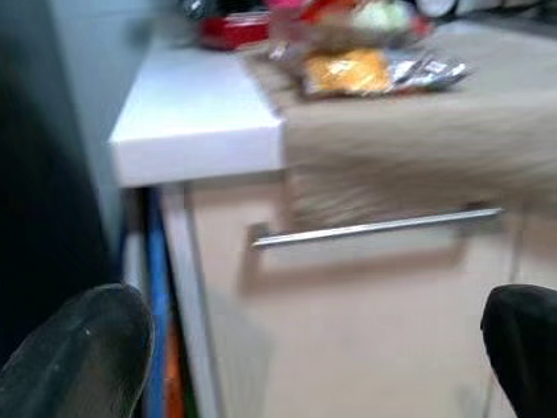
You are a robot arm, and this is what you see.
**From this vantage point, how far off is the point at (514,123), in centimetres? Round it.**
41cm from the camera.

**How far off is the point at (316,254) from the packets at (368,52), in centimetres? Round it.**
I get 17cm.

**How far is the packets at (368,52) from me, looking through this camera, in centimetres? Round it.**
The depth is 43cm.

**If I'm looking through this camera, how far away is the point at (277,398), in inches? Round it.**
It's about 21in away.

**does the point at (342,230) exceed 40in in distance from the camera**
nope

